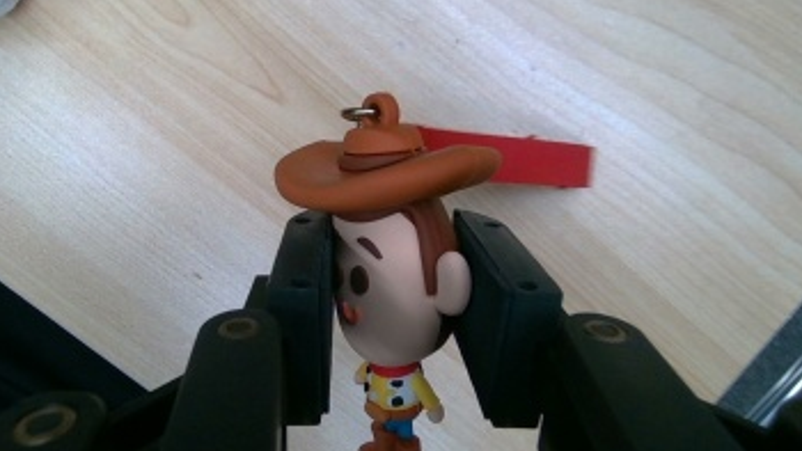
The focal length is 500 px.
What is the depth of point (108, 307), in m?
0.21
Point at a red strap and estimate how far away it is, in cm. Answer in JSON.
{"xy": [539, 161], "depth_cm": 19.4}
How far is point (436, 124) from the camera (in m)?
0.20
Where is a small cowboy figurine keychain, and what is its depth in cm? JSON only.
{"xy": [372, 179], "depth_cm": 8.7}
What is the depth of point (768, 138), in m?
0.20
